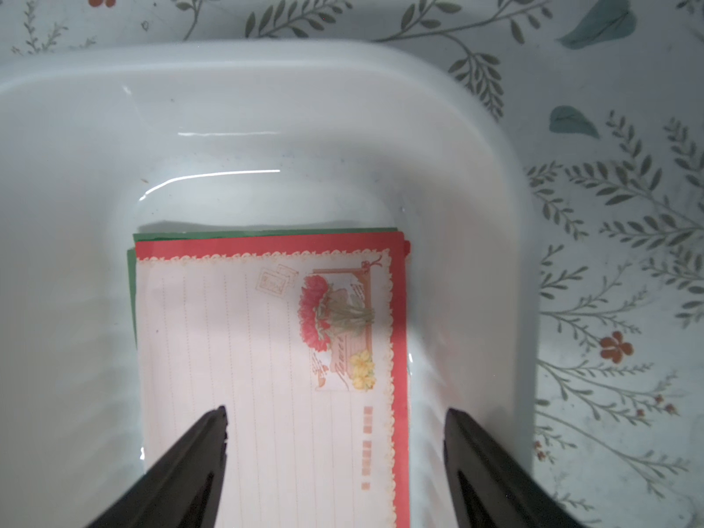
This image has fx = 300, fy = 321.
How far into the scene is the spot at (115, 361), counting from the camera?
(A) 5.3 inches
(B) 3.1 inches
A
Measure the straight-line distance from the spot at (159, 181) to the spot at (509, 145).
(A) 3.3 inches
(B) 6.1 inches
B
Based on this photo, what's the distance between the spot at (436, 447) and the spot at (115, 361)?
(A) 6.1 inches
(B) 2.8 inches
A
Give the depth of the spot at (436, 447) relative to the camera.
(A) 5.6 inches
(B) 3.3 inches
A
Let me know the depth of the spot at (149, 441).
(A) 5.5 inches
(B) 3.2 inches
A
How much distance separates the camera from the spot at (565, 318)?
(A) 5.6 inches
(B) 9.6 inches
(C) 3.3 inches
A
